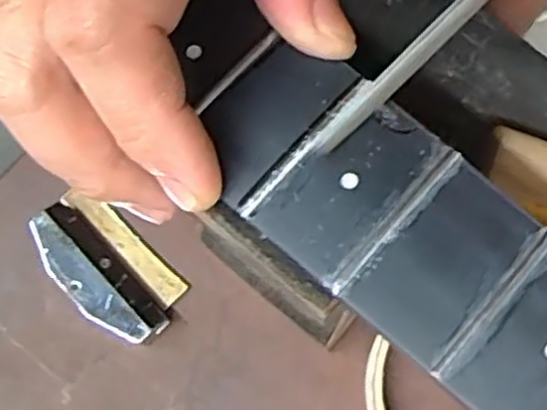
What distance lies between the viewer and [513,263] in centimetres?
16.7

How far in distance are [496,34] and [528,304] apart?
0.636 ft

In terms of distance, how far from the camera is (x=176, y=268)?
0.280 m

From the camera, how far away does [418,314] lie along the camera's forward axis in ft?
0.545

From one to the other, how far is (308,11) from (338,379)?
14.5cm

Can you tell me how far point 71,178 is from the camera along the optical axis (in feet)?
0.589

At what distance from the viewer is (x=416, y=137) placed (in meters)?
0.178

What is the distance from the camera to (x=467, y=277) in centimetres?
16.7

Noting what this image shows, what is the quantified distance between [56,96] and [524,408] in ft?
0.414

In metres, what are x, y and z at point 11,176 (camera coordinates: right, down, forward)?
(-0.104, -0.012, 0.297)

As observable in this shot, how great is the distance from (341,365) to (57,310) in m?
0.109

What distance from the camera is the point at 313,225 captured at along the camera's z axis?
0.174 m

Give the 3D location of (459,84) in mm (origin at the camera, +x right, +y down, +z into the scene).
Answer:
(86, -56, 324)

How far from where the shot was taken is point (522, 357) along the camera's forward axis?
16.1 cm

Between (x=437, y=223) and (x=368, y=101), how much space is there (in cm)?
3.5

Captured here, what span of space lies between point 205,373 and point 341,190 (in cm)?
12.3

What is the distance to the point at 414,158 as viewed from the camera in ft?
0.578

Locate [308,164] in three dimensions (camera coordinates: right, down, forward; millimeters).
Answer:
(9, -10, 177)
